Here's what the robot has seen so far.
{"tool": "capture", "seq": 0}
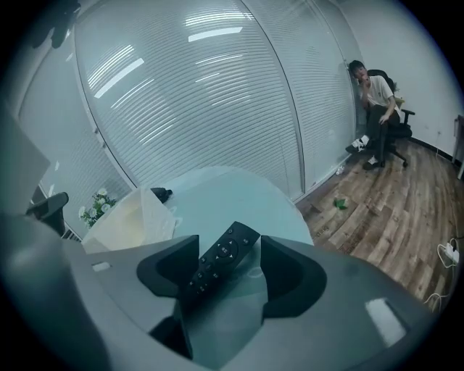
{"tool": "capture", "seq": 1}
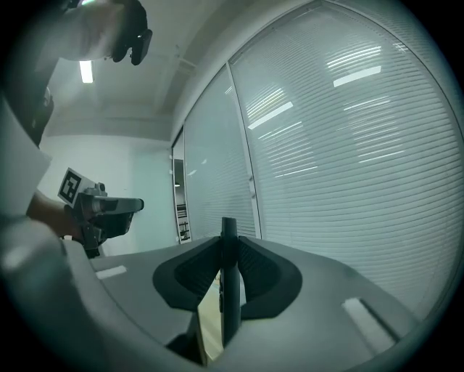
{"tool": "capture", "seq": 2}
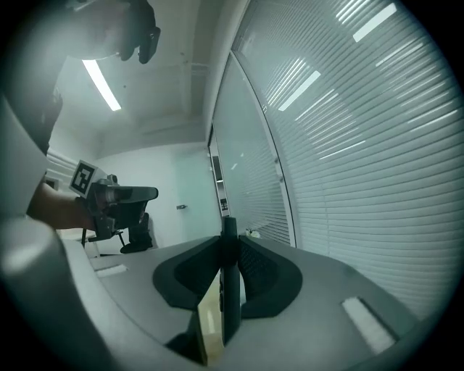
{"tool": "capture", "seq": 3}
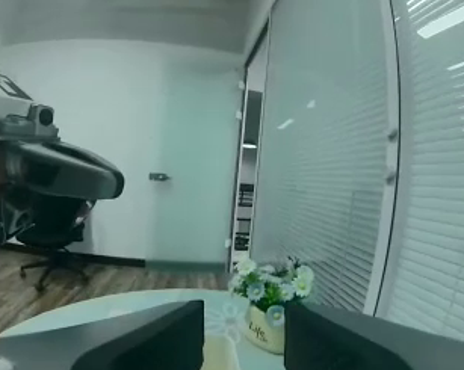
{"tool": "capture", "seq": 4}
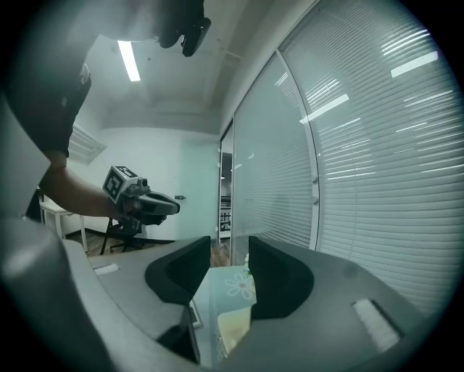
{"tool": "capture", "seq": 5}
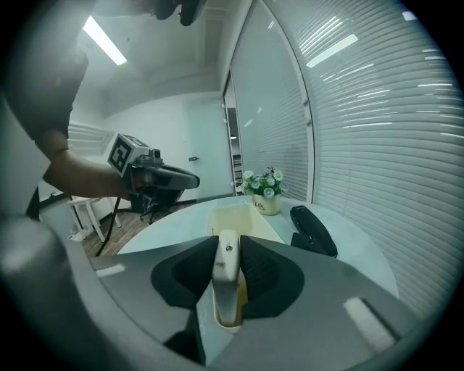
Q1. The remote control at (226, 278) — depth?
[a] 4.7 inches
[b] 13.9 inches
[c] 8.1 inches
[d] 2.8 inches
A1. d

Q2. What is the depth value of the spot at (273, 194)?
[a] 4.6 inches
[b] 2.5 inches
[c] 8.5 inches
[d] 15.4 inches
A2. d

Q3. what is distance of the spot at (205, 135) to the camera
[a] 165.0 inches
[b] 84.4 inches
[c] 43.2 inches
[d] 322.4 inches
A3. b

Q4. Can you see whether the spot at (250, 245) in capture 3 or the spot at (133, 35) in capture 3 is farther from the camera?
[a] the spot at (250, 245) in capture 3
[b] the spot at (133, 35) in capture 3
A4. b

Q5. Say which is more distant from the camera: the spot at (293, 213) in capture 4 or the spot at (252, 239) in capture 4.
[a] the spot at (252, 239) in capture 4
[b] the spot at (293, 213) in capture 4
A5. b

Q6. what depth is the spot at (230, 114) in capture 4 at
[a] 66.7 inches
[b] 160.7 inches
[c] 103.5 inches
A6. a

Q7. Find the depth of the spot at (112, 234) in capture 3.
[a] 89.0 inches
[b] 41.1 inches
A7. a

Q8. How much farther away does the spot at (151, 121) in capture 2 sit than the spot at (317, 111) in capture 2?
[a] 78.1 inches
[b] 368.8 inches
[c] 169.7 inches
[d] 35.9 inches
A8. a

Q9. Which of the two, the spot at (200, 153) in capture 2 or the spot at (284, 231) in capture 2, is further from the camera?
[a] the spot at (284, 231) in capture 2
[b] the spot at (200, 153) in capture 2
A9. b

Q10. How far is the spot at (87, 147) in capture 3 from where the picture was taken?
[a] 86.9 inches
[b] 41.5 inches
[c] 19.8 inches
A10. a

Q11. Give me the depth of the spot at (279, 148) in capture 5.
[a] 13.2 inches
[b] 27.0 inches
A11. b

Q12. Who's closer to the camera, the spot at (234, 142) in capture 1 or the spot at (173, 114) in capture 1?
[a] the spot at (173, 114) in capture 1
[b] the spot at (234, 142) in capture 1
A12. b

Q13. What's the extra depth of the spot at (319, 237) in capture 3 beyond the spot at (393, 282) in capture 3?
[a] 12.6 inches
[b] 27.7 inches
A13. a

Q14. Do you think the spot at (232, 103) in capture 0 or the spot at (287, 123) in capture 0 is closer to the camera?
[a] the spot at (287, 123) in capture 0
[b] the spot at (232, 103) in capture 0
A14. b

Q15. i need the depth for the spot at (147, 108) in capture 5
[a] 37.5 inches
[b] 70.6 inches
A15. b

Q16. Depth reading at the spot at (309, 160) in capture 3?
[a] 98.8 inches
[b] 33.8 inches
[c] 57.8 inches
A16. b

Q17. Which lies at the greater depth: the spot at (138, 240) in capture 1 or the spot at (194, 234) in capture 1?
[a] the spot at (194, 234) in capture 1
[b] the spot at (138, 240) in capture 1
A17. b

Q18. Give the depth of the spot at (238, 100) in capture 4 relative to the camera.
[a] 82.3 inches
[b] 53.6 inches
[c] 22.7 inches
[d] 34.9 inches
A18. b

